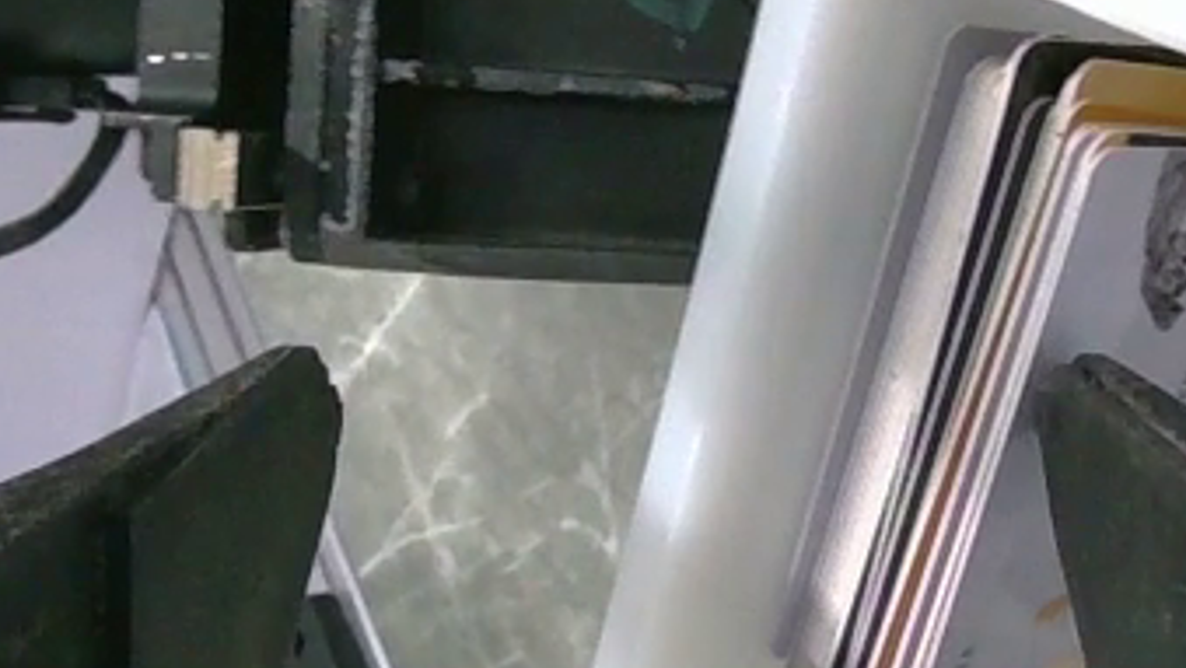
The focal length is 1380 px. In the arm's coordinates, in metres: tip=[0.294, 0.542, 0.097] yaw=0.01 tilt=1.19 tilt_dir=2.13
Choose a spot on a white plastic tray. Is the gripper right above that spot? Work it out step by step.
White plastic tray: at (732, 428)
Spot straight below the gripper: (721, 361)
Error right in the picture ~ -0.001 m
Error up in the picture ~ -0.007 m
Picture right, in the arm's axes = (cos(yaw), sin(yaw)) = (cos(0.01), sin(0.01)) = (1.000, 0.010)
Picture up, in the arm's axes = (-sin(yaw), cos(yaw)) = (-0.010, 1.000)
Move = error right * picture right + error up * picture up = -0.001 * (1.000, 0.010) + (-0.007) * (-0.010, 1.000) = (-0.001, -0.007) m
Goal = tip + move = (0.294, 0.542) + (-0.001, -0.007) = (0.293, 0.535) m
Length of the move = sqrt((-0.001)**2 + (-0.007)**2) = 0.007 m
Lined up (within 0.02 m)? 0.007 < 0.02, so yes
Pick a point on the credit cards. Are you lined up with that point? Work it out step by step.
Credit cards: at (995, 393)
Spot straight below the gripper: (721, 361)
Error right in the picture ~ 0.026 m
Error up in the picture ~ -0.001 m
Picture right, in the arm's axes = (cos(yaw), sin(yaw)) = (cos(0.01), sin(0.01)) = (1.000, 0.010)
Picture up, in the arm's axes = (-sin(yaw), cos(yaw)) = (-0.010, 1.000)
Move = error right * picture right + error up * picture up = 0.026 * (1.000, 0.010) + (-0.001) * (-0.010, 1.000) = (0.026, -0.001) m
Goal = tip + move = (0.294, 0.542) + (0.026, -0.001) = (0.320, 0.541) m
Length of the move = sqrt(0.026**2 + (-0.001)**2) = 0.026 m
Lined up (within 0.02 m)? 0.026 >= 0.02, so no
